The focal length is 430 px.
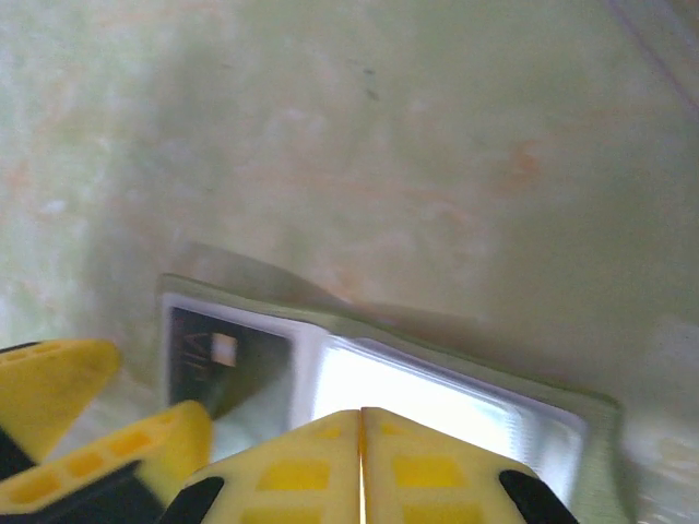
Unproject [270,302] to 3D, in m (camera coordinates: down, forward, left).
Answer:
(0.015, 0.160, 0.031)

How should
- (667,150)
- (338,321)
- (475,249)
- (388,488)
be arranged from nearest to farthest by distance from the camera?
(388,488) → (667,150) → (475,249) → (338,321)

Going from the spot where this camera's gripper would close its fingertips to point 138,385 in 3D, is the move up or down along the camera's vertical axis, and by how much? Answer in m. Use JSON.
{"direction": "down", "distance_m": 0.025}

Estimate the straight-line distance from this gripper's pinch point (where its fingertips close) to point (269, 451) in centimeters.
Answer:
2.7

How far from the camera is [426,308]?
128mm

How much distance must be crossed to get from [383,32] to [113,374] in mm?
211

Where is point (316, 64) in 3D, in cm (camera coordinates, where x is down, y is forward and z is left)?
(-6.5, 14.0, 1.2)

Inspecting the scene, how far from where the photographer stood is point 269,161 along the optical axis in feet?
0.506

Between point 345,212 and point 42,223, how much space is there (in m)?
0.212

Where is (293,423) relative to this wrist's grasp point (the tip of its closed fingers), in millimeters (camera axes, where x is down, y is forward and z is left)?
(19, 53, 22)

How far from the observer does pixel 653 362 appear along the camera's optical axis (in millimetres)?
99

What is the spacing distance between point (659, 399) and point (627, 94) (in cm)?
7.2

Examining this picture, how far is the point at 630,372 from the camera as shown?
10.2 cm

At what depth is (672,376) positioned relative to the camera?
97mm

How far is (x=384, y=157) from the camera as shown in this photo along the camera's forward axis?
13.0cm

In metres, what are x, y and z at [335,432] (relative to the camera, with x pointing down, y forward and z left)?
(0.031, 0.078, 0.003)

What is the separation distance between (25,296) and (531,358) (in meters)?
0.301

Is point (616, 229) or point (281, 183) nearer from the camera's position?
point (616, 229)

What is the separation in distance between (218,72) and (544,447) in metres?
0.166

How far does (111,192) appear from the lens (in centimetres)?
20.8

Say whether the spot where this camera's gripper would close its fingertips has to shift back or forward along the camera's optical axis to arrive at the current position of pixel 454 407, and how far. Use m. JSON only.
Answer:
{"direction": "forward", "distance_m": 0.025}

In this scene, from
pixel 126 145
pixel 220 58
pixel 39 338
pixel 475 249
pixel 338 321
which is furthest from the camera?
pixel 39 338

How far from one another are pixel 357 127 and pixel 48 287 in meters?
0.226

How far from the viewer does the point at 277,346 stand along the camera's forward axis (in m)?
0.143

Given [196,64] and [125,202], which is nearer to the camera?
[196,64]

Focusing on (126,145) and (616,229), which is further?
(126,145)

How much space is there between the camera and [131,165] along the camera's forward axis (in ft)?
0.648
